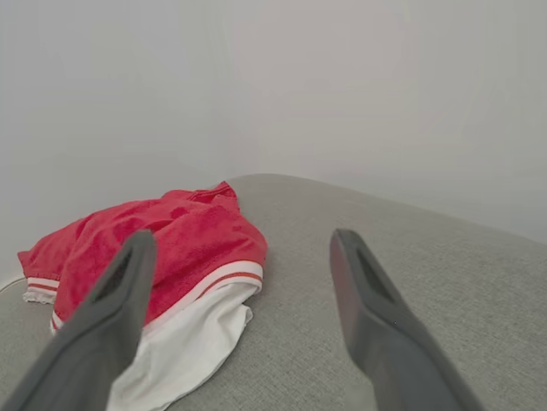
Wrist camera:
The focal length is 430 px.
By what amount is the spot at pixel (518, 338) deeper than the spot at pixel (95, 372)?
21.0 centimetres
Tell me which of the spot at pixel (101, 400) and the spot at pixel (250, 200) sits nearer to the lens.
the spot at pixel (101, 400)
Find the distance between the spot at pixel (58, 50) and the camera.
75.4 centimetres
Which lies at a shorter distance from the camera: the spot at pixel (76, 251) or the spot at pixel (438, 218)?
the spot at pixel (76, 251)
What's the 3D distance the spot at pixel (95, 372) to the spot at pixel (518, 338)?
28.2 centimetres
